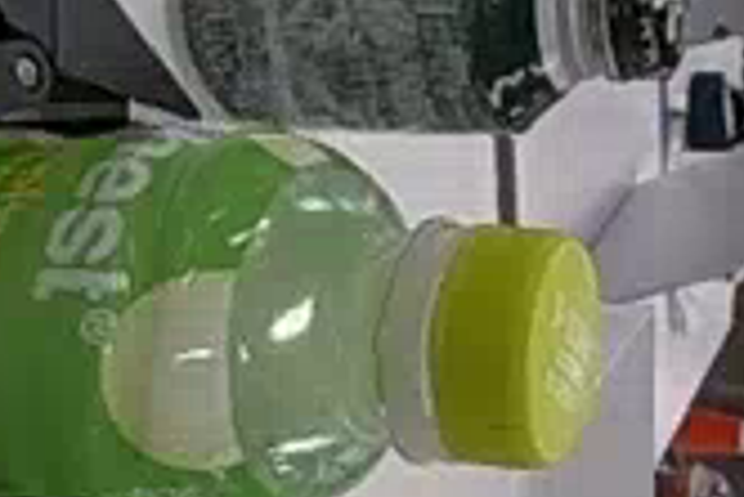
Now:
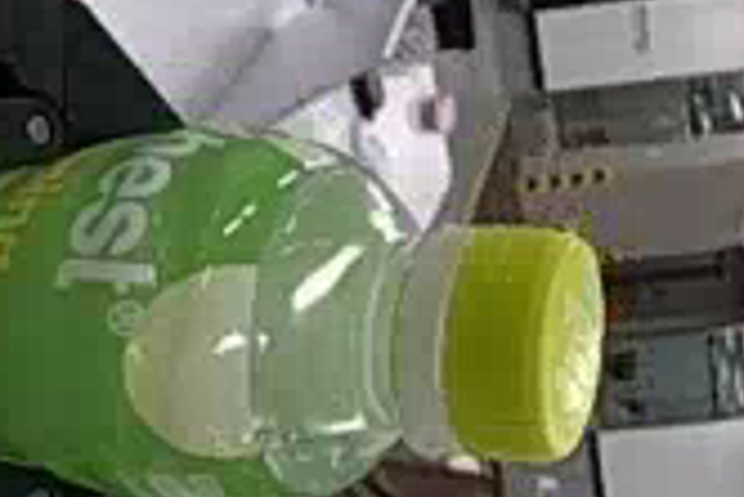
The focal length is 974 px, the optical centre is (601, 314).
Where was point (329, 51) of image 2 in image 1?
[707, 233]
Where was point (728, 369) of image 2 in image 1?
out of view
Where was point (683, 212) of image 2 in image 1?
out of view
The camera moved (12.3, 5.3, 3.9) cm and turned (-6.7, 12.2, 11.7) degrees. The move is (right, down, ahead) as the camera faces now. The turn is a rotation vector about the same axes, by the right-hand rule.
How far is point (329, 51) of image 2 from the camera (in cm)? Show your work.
Same point in image 1: (707, 233)
Lens distortion: small
Corrected for the turn = (707, 233) rotated by (6.7, -12.2, -11.7) degrees = (469, 118)
Parallax in x = 469 - 329 = 140 px
Pixels from centre = 469 - 601 = -132 px
Depth = (focal length * move right - pixels from centre * move ahead) / parallax = (974 * 12.3 - (-132) * 3.9) / 140 = (11980.2 - (-514.8)) / 140 = 12495 / 140 = 89.2 cm
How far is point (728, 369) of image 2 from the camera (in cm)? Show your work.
Same point in image 1: out of view, so can't triangulate
Estimated depth ~ 1043.9 cm
